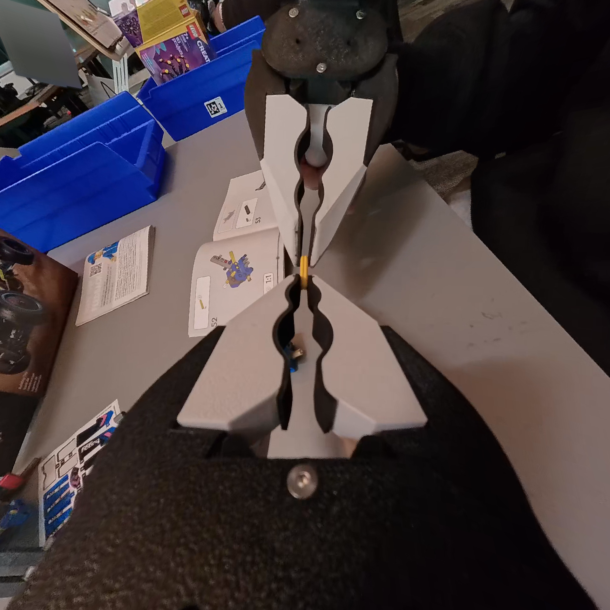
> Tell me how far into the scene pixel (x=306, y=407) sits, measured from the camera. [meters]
It's roughly 0.187 m from the lens.
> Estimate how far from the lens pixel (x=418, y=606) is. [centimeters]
Pixel (x=418, y=606) sits about 3.7 cm away.
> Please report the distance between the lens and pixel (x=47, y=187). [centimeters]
Pixel (x=47, y=187) sits about 36.8 cm away.
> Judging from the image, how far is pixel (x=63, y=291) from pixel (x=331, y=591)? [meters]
They're about 0.451 m apart.
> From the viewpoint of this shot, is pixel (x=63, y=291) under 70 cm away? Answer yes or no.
Yes
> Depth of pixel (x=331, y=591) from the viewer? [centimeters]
3.8 cm from the camera.
